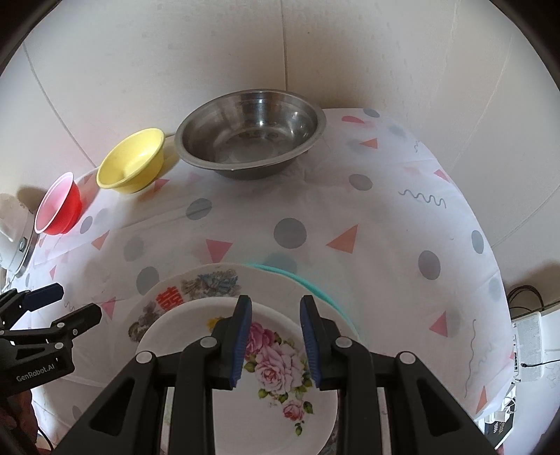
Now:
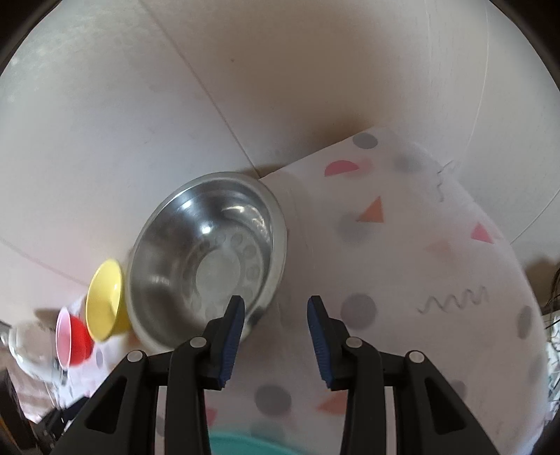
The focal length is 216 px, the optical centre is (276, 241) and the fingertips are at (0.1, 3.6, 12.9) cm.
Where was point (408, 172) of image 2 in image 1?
[396, 135]
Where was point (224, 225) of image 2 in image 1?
[268, 124]
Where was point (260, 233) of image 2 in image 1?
[294, 136]
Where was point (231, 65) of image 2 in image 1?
[306, 35]
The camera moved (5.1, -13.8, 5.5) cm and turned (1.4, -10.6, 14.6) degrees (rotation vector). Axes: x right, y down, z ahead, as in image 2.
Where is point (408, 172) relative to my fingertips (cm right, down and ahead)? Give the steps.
Same point in image 1: (396, 135)
Lens distortion: too large to triangulate
Estimated depth ≈ 18.4 cm
Right of the camera ≈ 13.6 cm
Down from the camera ≈ -7.1 cm
Offset = (right, down, depth) - fingertips = (13.6, -7.1, 18.4) - (0.1, 3.6, 12.9) = (13.5, -10.7, 5.5) cm
Between the fingers? no
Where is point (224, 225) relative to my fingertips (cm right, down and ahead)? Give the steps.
Same point in image 1: (268, 124)
Lens distortion: too large to triangulate
Estimated depth ≈ 21.7 cm
Right of the camera ≈ -5.4 cm
Down from the camera ≈ -1.6 cm
Offset = (right, down, depth) - fingertips = (-5.4, -1.6, 21.7) - (0.1, 3.6, 12.9) = (-5.5, -5.2, 8.8) cm
Between the fingers? no
